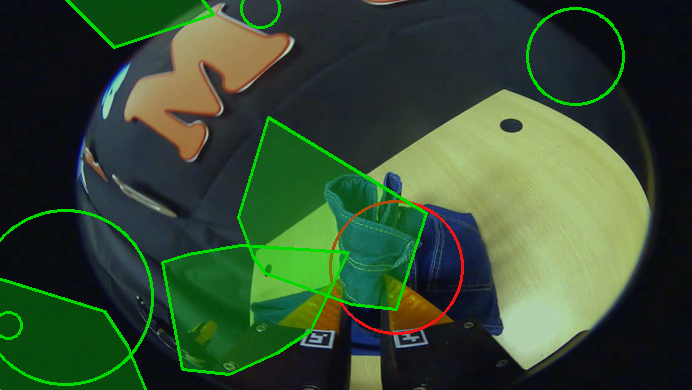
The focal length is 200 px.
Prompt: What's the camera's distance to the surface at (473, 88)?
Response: 34.6cm

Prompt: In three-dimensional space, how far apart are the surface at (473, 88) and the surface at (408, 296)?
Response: 54.1cm

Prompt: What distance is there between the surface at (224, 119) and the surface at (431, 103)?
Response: 45.4cm

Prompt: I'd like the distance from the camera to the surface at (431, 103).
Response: 37.5cm

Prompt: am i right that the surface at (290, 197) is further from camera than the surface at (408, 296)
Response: yes

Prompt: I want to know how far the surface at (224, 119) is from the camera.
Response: 30.1cm

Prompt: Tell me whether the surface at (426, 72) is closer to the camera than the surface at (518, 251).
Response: no

